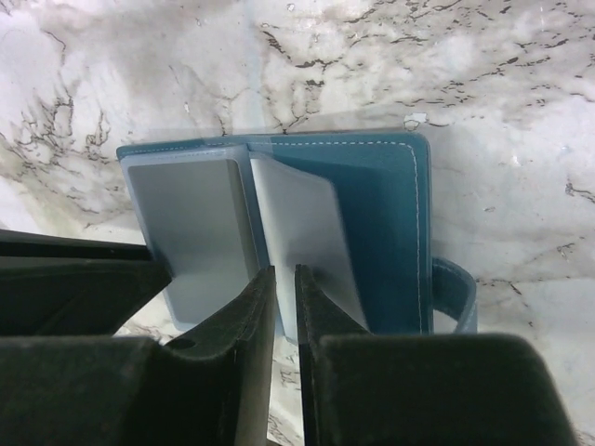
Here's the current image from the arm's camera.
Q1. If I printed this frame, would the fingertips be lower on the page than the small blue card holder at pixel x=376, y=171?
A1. Yes.

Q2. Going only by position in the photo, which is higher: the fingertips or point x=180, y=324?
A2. The fingertips are higher in the photo.

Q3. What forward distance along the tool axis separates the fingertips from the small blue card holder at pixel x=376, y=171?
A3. 1.2 centimetres ahead.

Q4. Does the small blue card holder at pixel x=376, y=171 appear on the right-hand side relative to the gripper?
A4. Yes.

